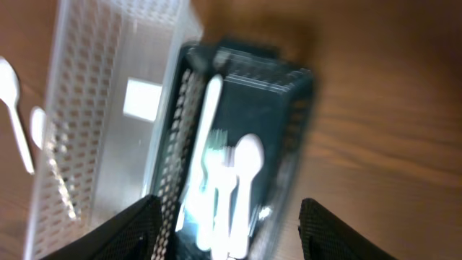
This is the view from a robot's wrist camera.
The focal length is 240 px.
**Question:** How much distance separates the camera from the white spoon at pixel (11, 81)?
**Answer:** About 13.3 inches

**Question:** Tell me whether the white spoon at pixel (11, 81) sits left of the fingers. Write 1 for yes and 0 for no.
**Answer:** 1

